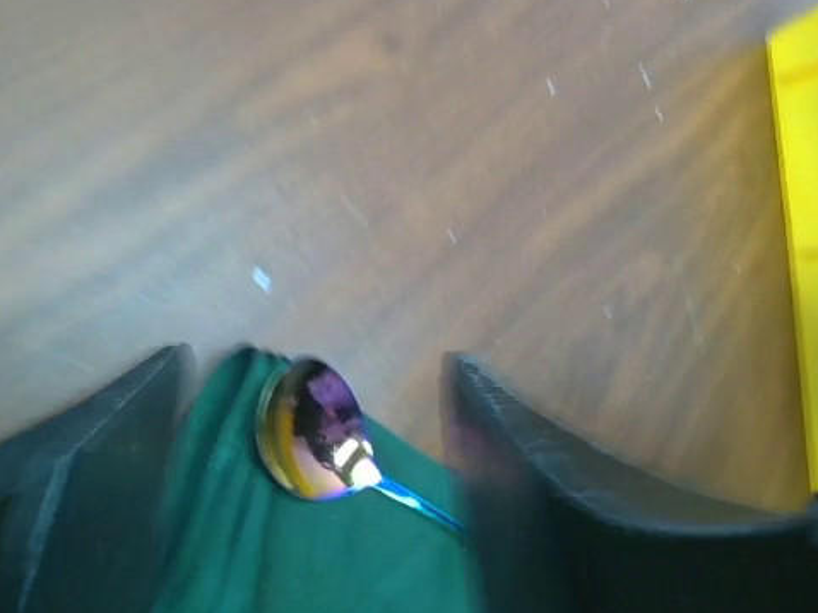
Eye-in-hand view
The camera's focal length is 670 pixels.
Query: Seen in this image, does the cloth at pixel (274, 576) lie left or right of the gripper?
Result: left
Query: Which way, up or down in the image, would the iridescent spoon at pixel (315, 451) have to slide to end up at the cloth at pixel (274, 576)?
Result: down
